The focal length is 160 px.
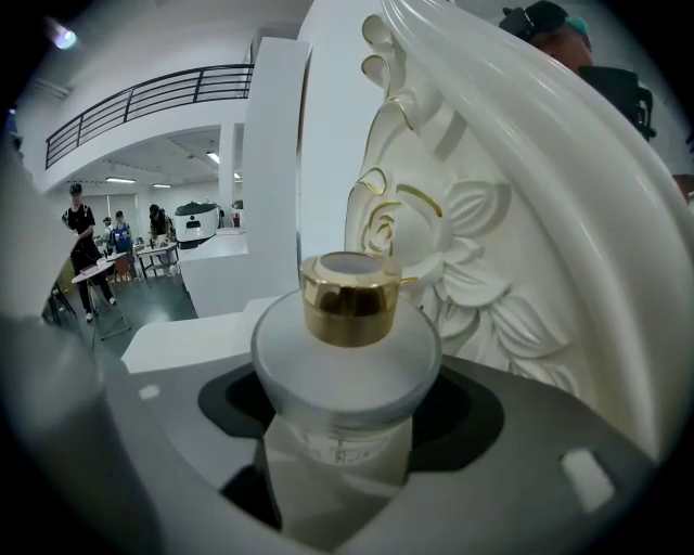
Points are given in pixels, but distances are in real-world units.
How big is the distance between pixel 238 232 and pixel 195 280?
0.656 metres

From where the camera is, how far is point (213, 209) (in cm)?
147.9

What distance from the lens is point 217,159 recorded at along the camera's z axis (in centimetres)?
268.8

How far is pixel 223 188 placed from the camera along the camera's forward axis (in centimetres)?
187.8

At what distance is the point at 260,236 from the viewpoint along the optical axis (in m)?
0.715

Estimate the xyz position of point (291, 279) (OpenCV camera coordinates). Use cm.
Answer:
(-30.6, 1.7, 85.6)

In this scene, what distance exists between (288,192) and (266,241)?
0.837ft

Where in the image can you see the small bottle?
(347, 362)

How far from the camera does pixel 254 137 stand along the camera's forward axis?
530mm

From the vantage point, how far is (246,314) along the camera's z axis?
0.304 m

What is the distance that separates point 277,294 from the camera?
85.5 cm

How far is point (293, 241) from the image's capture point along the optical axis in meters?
0.785

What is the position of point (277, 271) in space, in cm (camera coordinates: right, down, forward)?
(-36.7, -2.3, 80.9)
